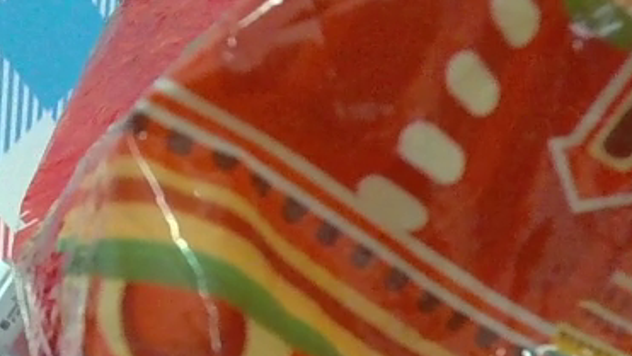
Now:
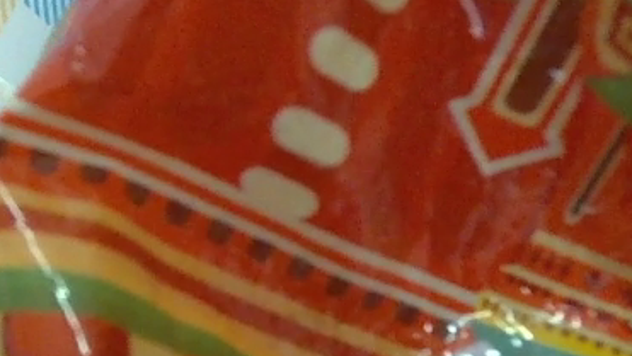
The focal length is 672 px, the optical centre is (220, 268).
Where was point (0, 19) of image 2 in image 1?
hidden
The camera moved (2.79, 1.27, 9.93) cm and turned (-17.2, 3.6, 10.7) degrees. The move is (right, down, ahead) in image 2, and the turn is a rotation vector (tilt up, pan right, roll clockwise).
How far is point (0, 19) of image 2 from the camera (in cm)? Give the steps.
Same point in image 1: hidden, so can't triangulate
Estimated depth ≈ 52.3 cm
